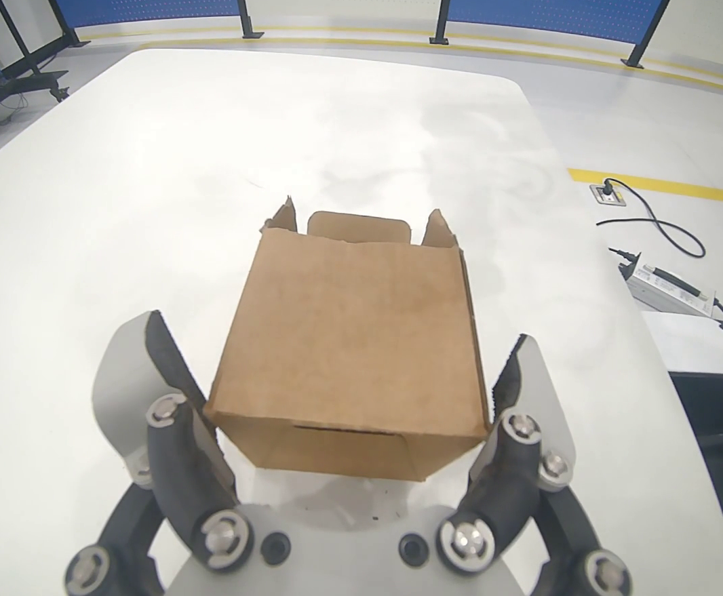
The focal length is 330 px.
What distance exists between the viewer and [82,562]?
55mm

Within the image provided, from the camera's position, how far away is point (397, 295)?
114 millimetres

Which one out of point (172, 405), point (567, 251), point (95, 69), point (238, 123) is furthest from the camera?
point (95, 69)

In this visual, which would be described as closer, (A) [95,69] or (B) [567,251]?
(B) [567,251]

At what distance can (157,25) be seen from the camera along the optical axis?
246.5cm

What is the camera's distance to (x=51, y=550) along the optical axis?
11.6 centimetres

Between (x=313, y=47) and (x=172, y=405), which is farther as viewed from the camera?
(x=313, y=47)

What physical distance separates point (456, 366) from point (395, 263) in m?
0.045

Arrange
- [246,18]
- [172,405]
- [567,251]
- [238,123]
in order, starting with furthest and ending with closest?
[246,18]
[238,123]
[567,251]
[172,405]

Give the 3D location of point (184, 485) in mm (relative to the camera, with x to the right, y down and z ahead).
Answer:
(-38, 40, 64)

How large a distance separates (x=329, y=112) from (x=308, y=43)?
8.591 feet

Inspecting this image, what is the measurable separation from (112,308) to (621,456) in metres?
0.312

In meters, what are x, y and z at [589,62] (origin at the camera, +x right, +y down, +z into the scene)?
(1.717, -1.782, 2.474)

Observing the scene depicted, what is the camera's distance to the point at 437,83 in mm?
463

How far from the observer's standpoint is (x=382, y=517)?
0.458ft

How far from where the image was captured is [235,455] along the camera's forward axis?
15.0 cm

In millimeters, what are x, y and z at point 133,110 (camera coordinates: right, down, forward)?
(-267, -221, 369)

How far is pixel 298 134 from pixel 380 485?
339mm

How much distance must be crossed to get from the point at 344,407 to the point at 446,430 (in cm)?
2.9

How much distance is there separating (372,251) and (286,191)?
189 millimetres

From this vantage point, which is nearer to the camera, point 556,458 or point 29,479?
point 556,458

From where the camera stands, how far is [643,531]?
14.2cm

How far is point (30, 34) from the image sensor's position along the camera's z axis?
212.0 centimetres
